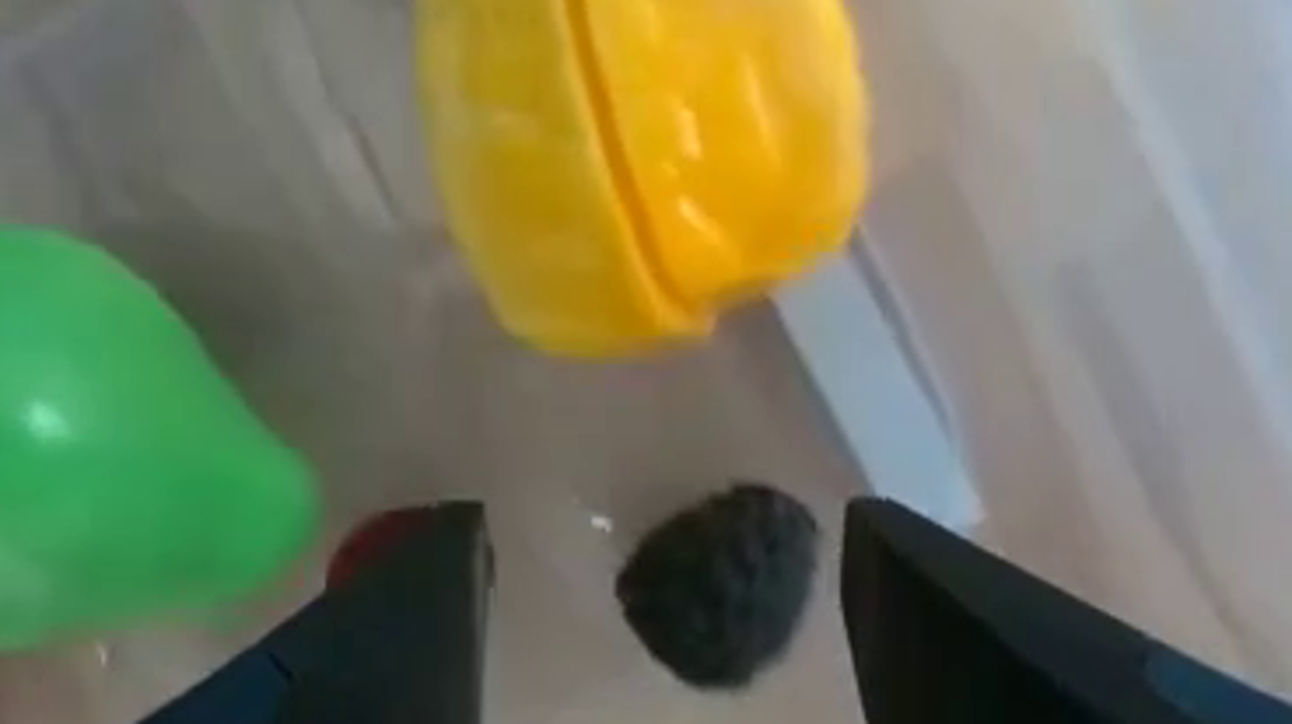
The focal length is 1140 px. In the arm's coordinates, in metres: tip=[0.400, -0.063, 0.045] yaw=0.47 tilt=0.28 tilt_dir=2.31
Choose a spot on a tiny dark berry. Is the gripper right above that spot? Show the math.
Tiny dark berry: at (716, 578)
Where the gripper would land: (665, 456)
Gap right in the image ≈ 0.006 m
Gap up in the image ≈ -0.014 m
Image right, in the arm's axes = (cos(yaw), sin(yaw)) = (cos(0.47), sin(0.47)) = (0.892, 0.453)
Image up, in the arm's axes = (-sin(yaw), cos(yaw)) = (-0.453, 0.892)
Move = gap right × image right + gap up × image up = 0.006 × (0.892, 0.453) + (-0.014) × (-0.453, 0.892) = (0.012, -0.010) m
New position = tip + move = (0.400, -0.063) + (0.012, -0.010) = (0.412, -0.073) m
Distance to move = √(0.012² + (-0.010)²) = 0.016 m
Lined up (within 0.02 m)? 0.016 < 0.02, so yes
